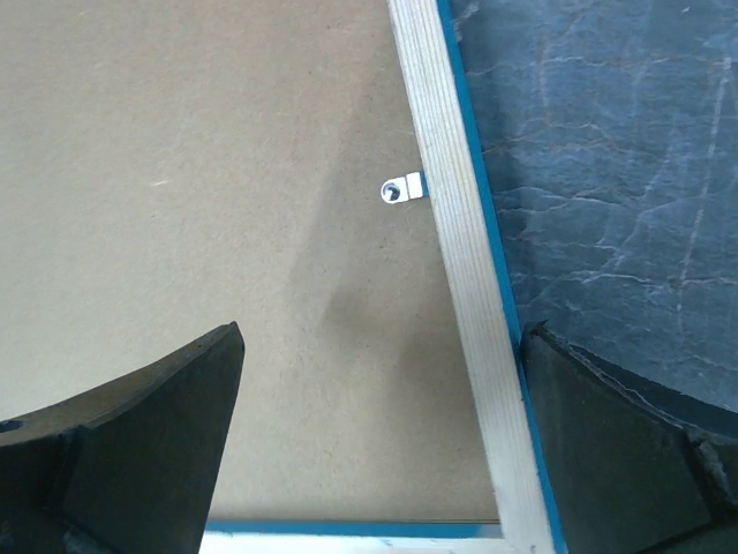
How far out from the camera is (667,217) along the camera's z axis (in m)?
0.14

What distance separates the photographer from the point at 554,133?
0.490 feet

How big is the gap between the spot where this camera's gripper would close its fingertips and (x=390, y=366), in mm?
28

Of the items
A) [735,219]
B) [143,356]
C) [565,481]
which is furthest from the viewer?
[143,356]

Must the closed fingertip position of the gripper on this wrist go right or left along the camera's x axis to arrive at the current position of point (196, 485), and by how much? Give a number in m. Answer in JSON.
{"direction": "left", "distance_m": 0.043}

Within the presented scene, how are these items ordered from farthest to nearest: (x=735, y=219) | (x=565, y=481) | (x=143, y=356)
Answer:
(x=143, y=356)
(x=735, y=219)
(x=565, y=481)

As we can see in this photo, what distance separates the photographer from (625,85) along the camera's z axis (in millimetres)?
140

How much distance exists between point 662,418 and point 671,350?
0.263ft

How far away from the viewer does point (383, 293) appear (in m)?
0.17

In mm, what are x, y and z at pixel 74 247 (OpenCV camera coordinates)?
(-132, -13, 226)

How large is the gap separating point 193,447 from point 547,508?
0.11 m

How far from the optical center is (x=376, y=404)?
0.580ft

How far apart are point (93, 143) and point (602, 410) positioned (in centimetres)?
21.6

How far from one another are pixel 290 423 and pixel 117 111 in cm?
14.3

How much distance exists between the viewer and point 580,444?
103mm

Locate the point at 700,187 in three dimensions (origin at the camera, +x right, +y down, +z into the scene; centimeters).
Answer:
(9.3, -2.5, 13.5)

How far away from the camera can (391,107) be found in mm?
161

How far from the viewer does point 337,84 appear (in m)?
0.17

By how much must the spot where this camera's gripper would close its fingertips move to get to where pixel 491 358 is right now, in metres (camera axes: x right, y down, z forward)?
(0.034, 0.008, 0.001)

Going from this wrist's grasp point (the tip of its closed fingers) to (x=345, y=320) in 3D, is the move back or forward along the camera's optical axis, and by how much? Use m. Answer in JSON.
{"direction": "forward", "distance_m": 0.028}

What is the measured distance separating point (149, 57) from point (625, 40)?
0.17 metres

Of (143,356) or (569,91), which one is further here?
(143,356)

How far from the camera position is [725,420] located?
2.94 inches

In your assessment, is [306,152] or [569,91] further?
[306,152]

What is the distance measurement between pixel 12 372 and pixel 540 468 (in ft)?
0.85

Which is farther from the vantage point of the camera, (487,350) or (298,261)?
(298,261)

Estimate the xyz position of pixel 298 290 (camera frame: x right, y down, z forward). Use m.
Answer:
(-0.026, 0.005, 0.183)
